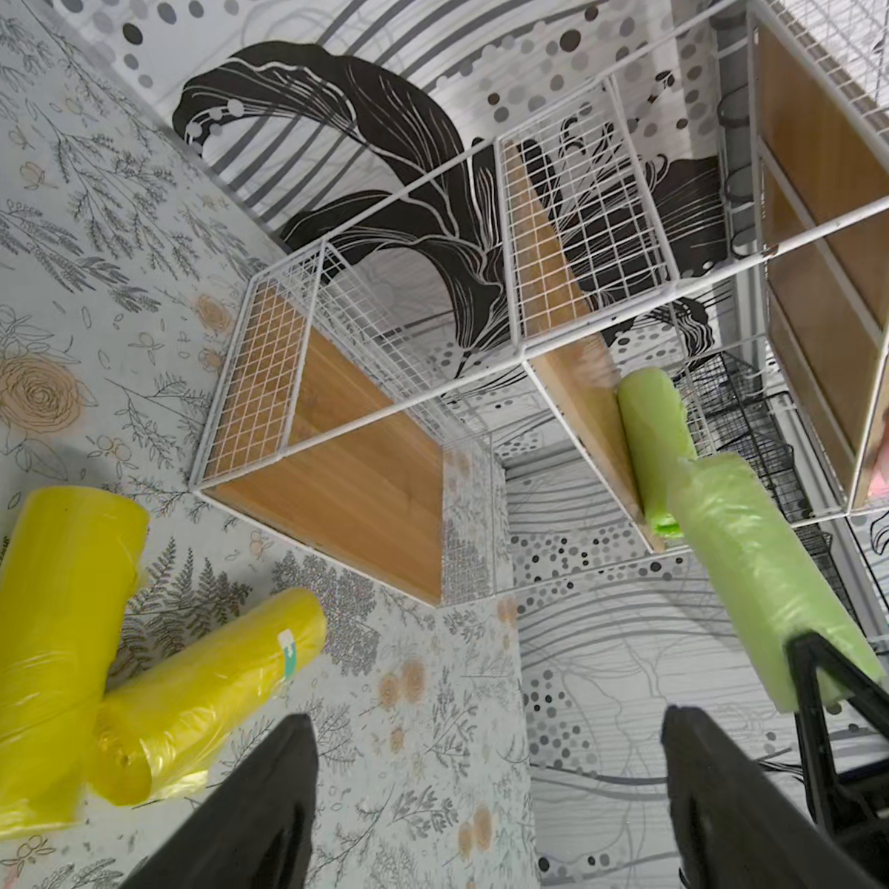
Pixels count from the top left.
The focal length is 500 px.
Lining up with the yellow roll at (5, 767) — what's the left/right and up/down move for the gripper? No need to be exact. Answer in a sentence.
Adjust 18 centimeters to the left and 9 centimeters down.
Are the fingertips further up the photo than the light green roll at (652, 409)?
No.
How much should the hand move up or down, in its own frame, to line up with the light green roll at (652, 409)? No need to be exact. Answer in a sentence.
The up/down offset of the light green roll at (652, 409) from the tool axis, in the end effector's frame, is 8 centimeters down.
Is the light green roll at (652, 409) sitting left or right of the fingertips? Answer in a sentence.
I'm going with right.
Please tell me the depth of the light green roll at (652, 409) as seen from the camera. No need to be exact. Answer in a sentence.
It's 42 centimeters away.
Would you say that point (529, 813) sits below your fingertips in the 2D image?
Yes.
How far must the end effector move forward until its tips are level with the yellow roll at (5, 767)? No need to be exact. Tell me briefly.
5 centimeters or so.
